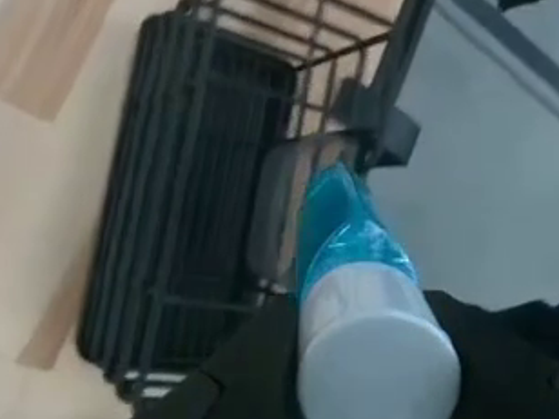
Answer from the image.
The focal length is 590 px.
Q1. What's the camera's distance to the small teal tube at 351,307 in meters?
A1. 0.083

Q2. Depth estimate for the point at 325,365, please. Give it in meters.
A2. 0.081

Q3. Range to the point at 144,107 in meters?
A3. 0.271

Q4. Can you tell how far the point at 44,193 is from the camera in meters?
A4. 0.261

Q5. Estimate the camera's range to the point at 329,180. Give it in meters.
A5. 0.150

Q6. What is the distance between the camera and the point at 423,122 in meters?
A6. 1.399

